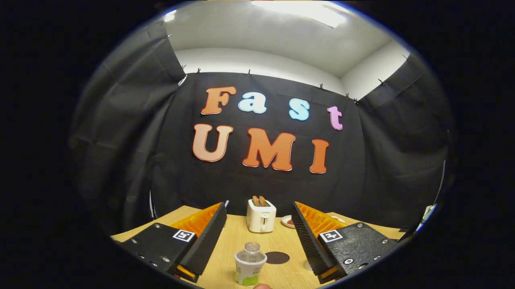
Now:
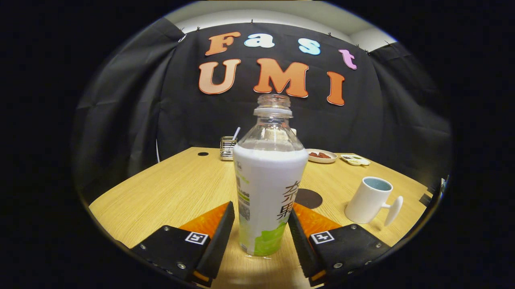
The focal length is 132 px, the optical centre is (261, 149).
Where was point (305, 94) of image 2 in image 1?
[290, 168]
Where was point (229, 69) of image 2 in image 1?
[222, 136]
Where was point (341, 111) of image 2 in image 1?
[322, 178]
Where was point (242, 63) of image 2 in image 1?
[234, 132]
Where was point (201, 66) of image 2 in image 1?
[196, 127]
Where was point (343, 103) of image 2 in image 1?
[325, 171]
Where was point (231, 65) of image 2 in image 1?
[223, 132]
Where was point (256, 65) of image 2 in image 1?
[247, 135]
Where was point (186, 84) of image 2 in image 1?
[181, 142]
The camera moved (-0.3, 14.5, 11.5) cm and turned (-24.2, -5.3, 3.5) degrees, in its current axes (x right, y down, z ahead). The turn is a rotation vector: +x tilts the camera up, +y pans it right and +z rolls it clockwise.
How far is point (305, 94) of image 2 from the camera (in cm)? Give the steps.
In image 1: (290, 168)
Lens distortion: too large to triangulate
Estimated depth ≈ 72.2 cm
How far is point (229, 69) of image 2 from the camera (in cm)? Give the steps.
In image 1: (222, 136)
Lens distortion: too large to triangulate
Estimated depth ≈ 66.7 cm
